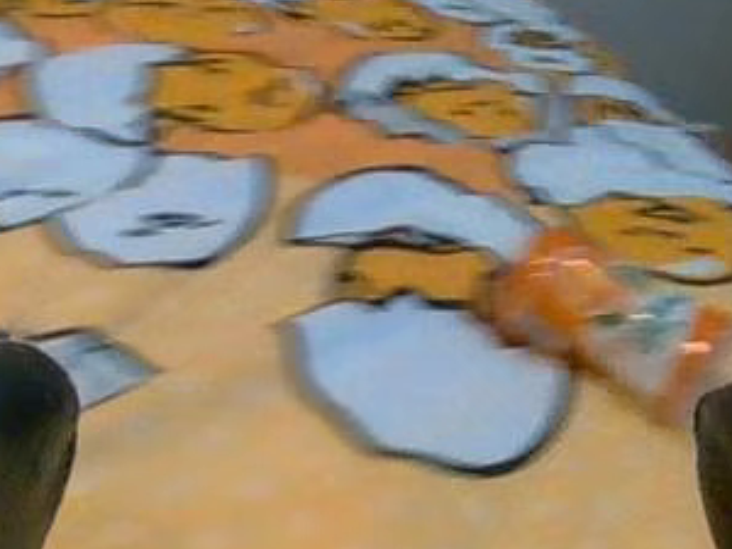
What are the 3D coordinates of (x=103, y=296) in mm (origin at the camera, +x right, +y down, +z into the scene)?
(-108, 9, 405)

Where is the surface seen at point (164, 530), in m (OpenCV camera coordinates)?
(-0.062, 0.079, 0.303)

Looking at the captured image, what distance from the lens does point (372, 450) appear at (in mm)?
358

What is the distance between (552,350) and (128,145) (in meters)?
0.256

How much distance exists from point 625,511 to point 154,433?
0.170m

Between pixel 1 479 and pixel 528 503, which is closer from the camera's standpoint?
pixel 1 479

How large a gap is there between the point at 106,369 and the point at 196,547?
90 millimetres

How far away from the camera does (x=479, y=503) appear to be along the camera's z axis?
34.7cm

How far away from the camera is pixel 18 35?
663 millimetres

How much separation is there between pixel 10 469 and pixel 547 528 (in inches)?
11.36

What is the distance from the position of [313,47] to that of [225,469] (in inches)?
18.88

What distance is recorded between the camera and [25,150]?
0.513m

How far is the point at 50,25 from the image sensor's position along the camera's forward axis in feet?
2.268

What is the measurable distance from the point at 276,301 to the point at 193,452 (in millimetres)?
105

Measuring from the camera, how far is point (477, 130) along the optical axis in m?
0.658

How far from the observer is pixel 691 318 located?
414 mm

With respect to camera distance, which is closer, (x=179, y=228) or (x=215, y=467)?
(x=215, y=467)

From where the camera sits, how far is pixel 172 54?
0.676 meters

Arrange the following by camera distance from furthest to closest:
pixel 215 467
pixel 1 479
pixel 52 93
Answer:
1. pixel 52 93
2. pixel 215 467
3. pixel 1 479

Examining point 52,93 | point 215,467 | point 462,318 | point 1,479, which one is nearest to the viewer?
point 1,479

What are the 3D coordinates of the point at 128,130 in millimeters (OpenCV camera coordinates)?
(-134, -81, 559)

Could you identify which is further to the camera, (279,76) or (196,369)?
(279,76)

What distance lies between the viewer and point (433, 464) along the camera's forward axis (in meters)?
0.360
